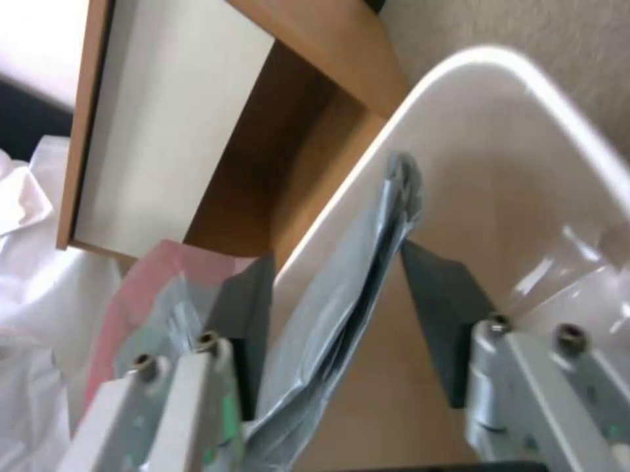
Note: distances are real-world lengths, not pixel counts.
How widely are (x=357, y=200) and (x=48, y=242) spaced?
0.578m

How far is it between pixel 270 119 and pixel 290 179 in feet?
0.441

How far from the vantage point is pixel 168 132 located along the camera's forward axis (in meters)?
0.397

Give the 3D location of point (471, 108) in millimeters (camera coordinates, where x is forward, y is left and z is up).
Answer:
(170, -84, 52)

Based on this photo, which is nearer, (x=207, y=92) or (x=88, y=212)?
(x=207, y=92)

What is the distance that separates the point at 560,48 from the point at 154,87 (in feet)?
1.619

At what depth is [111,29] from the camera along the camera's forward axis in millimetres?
312

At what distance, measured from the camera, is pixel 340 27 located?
49.2 centimetres

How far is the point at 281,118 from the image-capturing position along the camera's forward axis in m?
0.770

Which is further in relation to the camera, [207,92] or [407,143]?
[207,92]

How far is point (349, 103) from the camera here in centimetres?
59.4

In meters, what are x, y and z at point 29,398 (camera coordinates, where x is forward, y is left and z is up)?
(0.383, 0.346, -0.147)

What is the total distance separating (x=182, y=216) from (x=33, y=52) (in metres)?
0.446

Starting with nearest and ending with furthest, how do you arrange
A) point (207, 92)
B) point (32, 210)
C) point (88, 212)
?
1. point (207, 92)
2. point (88, 212)
3. point (32, 210)

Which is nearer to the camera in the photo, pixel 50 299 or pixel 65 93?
pixel 50 299

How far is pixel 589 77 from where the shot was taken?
0.366 metres

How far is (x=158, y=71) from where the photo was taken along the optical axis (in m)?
0.349

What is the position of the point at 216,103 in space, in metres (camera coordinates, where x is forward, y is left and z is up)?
(0.387, 0.121, 0.122)

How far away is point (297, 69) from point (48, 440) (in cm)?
63.1

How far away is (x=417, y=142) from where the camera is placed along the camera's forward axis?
189 mm

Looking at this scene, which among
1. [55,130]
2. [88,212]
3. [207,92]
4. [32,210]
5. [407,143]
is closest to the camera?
[407,143]

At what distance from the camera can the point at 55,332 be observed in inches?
18.34

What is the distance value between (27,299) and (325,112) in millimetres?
557
